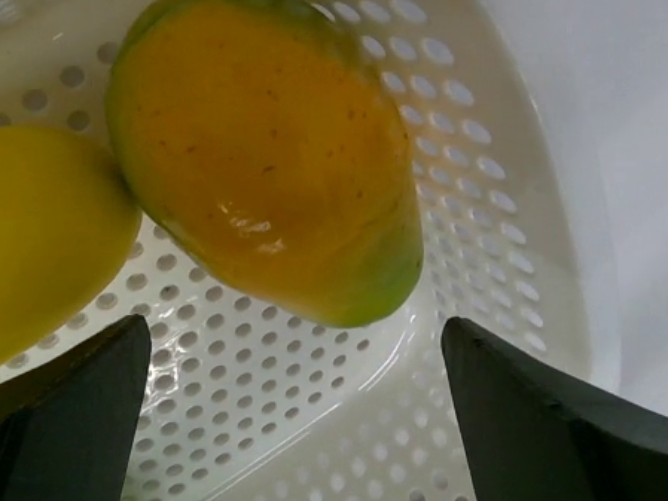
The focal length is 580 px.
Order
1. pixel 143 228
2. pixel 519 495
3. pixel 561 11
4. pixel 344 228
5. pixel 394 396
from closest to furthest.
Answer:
pixel 519 495 < pixel 344 228 < pixel 143 228 < pixel 561 11 < pixel 394 396

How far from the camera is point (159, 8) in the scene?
120 millimetres

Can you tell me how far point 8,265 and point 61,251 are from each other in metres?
0.013

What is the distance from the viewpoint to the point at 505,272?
17.7 centimetres

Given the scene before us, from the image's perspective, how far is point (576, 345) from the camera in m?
0.170

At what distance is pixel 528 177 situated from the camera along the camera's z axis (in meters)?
0.136

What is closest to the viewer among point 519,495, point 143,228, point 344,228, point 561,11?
point 519,495

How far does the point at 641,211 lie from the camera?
28.3 cm

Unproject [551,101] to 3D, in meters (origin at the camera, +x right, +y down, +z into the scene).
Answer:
(0.043, -0.029, 0.117)

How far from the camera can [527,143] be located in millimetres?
127

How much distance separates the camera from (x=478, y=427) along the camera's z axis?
125 mm

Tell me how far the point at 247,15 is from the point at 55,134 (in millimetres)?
55

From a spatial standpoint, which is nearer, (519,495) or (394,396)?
(519,495)

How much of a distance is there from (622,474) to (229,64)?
0.096m

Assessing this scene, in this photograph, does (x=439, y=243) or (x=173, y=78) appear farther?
(x=439, y=243)

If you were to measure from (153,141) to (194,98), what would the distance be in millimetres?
13

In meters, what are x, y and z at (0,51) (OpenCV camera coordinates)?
(-0.085, -0.051, 0.143)

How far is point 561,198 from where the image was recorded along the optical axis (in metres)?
0.133

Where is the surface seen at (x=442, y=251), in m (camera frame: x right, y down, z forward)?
(0.038, 0.001, 0.204)

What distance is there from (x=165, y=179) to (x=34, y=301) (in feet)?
0.142

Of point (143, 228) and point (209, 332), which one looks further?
point (209, 332)

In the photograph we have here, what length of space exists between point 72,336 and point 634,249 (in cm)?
26.1

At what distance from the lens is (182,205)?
0.409ft
